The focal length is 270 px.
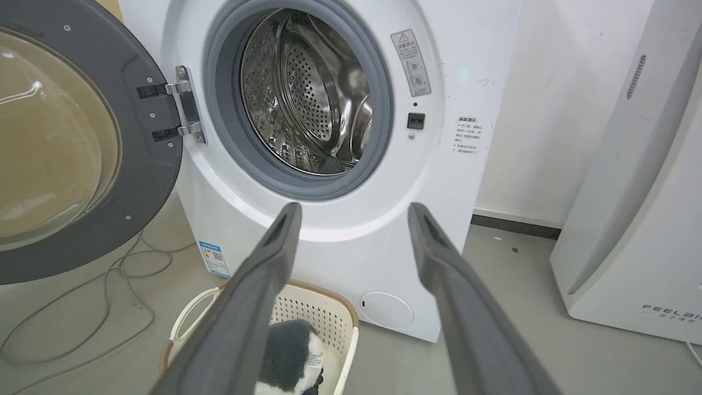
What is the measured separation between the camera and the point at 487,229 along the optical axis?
941 millimetres

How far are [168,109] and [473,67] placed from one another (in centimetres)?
48.0

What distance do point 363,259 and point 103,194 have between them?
455 millimetres

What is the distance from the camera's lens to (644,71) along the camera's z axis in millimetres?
449

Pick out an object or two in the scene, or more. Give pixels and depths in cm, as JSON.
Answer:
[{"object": "machine", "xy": [340, 246], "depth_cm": 50.8}, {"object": "white FEELAIR appliance", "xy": [631, 220], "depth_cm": 49.1}]

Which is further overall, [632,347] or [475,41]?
[632,347]

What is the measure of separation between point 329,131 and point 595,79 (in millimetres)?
709

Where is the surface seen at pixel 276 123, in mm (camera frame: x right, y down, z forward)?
(-200, -193, 727)

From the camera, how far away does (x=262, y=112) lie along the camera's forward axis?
0.636 meters

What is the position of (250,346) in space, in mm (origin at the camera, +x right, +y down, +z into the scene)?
(-24, 37, 65)

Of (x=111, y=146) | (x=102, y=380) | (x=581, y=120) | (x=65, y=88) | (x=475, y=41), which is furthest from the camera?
(x=581, y=120)

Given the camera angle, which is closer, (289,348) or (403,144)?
(403,144)

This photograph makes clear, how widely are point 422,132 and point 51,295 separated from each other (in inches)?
41.32

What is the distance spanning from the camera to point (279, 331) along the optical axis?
0.476 m

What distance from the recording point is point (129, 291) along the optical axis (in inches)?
28.26

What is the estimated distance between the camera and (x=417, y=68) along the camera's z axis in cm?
34.0

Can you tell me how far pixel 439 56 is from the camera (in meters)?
0.311

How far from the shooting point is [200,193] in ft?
1.908
